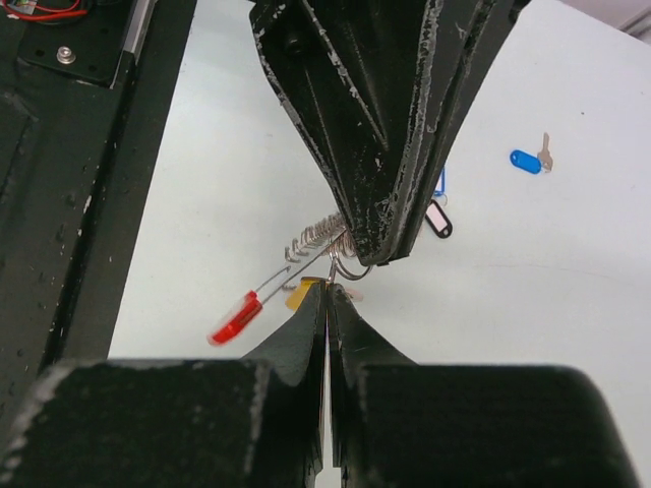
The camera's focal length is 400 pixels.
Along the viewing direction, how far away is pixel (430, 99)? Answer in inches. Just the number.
4.2

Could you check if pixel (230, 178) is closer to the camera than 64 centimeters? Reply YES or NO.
YES.

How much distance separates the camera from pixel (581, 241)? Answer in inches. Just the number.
20.1

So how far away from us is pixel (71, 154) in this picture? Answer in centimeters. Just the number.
33.1

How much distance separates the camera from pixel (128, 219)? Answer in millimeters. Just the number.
343

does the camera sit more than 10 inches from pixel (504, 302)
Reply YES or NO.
YES.

